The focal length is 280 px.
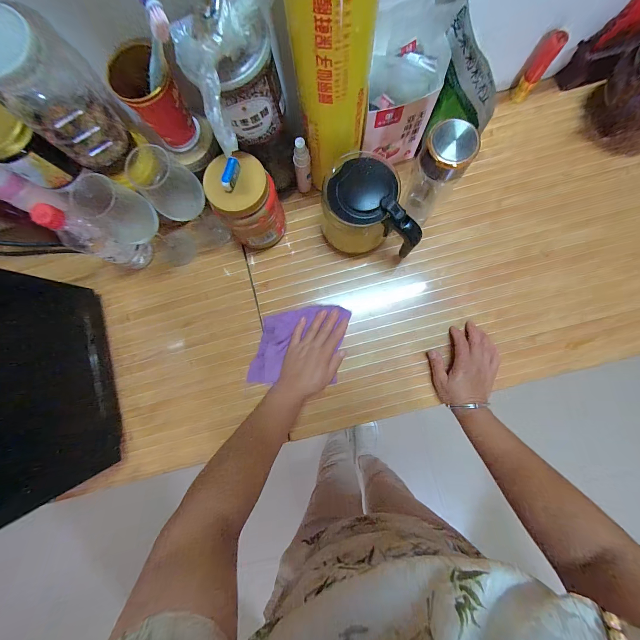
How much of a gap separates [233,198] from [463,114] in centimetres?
35.8

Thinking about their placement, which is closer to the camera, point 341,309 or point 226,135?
point 226,135

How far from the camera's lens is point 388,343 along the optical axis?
1.709 ft

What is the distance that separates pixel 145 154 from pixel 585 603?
0.663 m

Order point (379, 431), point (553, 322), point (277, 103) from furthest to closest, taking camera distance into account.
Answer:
point (379, 431) → point (553, 322) → point (277, 103)

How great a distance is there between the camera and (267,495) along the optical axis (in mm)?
1231

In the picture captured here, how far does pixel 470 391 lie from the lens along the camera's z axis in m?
0.464

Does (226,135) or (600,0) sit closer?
(226,135)

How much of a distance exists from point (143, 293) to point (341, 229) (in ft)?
1.322

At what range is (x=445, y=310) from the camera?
1.729 feet

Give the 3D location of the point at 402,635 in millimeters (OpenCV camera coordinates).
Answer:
(54, 204, 181)

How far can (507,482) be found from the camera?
0.374 meters

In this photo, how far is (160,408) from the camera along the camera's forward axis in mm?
539

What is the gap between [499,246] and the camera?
526 millimetres

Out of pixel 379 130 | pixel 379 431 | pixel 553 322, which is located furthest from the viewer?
pixel 379 431

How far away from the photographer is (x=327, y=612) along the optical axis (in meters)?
0.188

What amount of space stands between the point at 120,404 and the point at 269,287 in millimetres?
359

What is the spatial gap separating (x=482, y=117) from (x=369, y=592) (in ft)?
1.743

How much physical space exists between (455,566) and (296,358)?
33.1 centimetres

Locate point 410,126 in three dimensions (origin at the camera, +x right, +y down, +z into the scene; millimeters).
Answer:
(147, -313, 454)

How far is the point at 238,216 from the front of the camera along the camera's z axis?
1.357ft

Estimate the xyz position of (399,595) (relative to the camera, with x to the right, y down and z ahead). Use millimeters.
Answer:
(57, 197, 200)

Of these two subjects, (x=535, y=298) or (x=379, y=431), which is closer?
(x=535, y=298)
